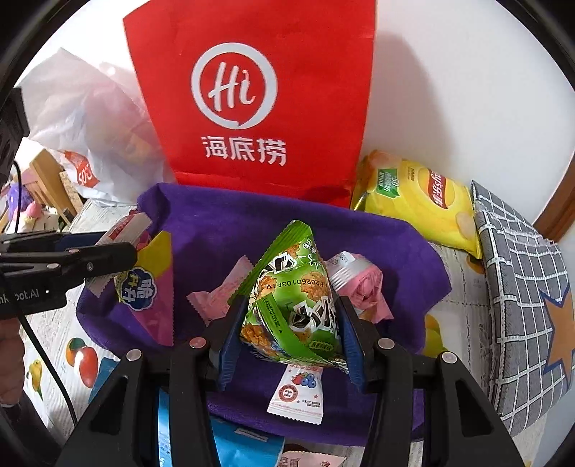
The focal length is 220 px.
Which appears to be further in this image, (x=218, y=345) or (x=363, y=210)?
(x=363, y=210)

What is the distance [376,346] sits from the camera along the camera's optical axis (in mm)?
73

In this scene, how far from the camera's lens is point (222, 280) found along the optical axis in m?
0.213

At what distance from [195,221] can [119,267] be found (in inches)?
6.08

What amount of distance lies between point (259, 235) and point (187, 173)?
12.5 cm

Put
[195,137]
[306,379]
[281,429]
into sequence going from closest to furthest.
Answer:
[281,429], [306,379], [195,137]

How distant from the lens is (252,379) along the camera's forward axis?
15.6cm

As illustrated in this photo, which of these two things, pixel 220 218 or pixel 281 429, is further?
pixel 220 218

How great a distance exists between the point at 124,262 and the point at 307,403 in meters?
0.156

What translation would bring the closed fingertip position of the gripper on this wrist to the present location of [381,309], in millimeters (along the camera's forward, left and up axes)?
(34, -71, -16)

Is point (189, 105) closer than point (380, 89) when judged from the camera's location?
Yes

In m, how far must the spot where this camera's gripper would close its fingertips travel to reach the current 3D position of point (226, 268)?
0.115

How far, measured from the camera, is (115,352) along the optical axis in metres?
0.131

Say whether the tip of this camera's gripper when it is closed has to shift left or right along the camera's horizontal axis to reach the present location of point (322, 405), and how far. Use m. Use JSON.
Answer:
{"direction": "right", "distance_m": 0.020}

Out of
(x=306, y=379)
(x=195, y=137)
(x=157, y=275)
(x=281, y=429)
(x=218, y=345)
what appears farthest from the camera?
(x=195, y=137)

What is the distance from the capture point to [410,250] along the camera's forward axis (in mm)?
195

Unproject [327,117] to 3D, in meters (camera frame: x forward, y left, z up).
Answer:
(0.149, -0.028, 0.098)

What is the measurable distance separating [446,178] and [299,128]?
0.699ft

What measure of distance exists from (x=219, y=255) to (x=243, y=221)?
0.050 m

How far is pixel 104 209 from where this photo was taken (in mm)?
293

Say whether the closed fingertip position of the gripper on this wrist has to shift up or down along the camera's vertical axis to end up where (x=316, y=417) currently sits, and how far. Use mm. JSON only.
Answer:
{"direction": "down", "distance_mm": 82}

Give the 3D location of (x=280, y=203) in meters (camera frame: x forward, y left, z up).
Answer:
(0.230, 0.012, 0.043)

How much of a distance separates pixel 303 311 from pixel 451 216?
235mm

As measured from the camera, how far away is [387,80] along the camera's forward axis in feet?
0.659

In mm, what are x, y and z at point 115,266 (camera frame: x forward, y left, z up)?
(108, 113, -14)

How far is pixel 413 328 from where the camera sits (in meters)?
0.151

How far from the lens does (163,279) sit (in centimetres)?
17.0
